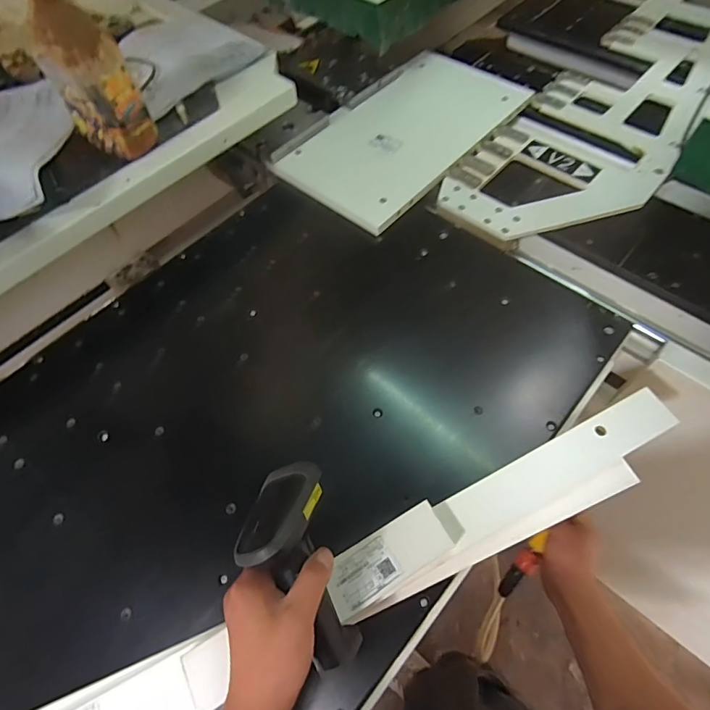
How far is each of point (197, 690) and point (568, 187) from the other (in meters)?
0.836

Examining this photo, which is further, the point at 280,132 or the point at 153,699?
the point at 280,132

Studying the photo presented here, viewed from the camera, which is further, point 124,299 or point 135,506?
point 124,299

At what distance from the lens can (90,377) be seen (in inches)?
23.80

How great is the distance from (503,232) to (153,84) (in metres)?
0.592

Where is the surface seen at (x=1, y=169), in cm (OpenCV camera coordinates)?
(-43.1, -22.6, 53.9)

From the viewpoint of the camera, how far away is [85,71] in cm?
50.7

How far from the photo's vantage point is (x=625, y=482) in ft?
1.605

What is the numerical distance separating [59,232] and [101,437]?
0.846ft

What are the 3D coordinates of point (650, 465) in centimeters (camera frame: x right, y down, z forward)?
(53.6, 20.0, 80.3)

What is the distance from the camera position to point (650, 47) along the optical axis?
36.79 inches

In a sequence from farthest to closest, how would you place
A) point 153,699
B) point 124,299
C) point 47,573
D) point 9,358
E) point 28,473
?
point 9,358, point 124,299, point 28,473, point 47,573, point 153,699

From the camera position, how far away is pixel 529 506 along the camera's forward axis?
46.3 centimetres

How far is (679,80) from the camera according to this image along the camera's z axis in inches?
34.95

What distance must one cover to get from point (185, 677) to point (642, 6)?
1538mm

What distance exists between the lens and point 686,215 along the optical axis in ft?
2.295

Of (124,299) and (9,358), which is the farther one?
(9,358)

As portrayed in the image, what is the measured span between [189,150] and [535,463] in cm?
61.4

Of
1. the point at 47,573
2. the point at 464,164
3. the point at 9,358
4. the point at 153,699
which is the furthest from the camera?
the point at 9,358

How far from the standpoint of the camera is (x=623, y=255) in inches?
27.14

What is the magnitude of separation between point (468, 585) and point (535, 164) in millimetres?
1145

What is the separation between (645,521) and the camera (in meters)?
0.900

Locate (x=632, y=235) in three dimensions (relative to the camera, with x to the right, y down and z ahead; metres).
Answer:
(0.437, -0.189, 0.698)
